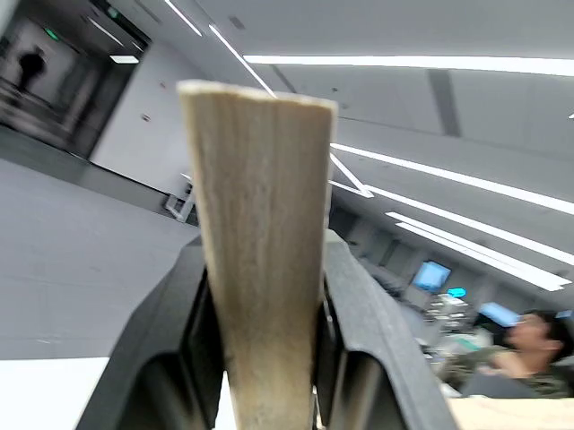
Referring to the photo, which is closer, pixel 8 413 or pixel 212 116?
pixel 212 116

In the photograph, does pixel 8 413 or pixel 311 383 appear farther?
pixel 8 413

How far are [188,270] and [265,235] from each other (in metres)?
0.023

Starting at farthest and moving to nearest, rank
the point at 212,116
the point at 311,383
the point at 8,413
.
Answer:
1. the point at 8,413
2. the point at 311,383
3. the point at 212,116

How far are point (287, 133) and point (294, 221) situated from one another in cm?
1.8

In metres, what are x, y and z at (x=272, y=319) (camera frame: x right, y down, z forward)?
(-0.003, 0.022, 0.064)

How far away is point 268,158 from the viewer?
0.175ft

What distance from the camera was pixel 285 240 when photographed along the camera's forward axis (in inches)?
2.29

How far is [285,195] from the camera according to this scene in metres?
0.056

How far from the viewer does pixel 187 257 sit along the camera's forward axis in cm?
7.0

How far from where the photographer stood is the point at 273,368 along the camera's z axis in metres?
0.069

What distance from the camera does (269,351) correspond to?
6.7 cm

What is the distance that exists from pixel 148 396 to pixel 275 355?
0.029 m

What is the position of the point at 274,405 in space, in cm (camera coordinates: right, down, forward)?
(-0.2, 4.9, 7.4)

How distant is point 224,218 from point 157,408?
0.130 feet

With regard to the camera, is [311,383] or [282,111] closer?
[282,111]

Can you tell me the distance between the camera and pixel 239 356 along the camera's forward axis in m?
0.068

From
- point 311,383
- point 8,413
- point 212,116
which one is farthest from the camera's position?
point 8,413

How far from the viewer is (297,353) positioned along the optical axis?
0.067 meters

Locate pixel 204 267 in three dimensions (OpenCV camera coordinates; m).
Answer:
(-0.019, 0.011, 0.067)

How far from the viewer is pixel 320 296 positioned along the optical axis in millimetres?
63

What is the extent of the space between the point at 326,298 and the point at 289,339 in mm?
15
